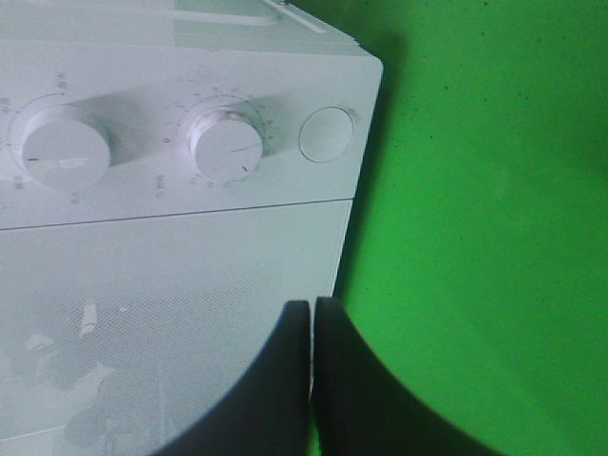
sensor-to-point at column 88, row 125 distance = 215 millimetres
distance from camera to the point at column 80, row 227 = 253 millimetres
Euclidean the point at column 594, row 186–the point at column 233, row 150 = 160 millimetres
the point at column 602, row 275 range from camera = 180 millimetres
range the point at column 80, row 227 to the point at column 302, row 163 = 126 millimetres
farther item, the point at column 594, row 186 vs the point at column 233, row 150 = the point at column 233, row 150
the point at column 88, row 125 → the point at column 602, row 275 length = 220 millimetres
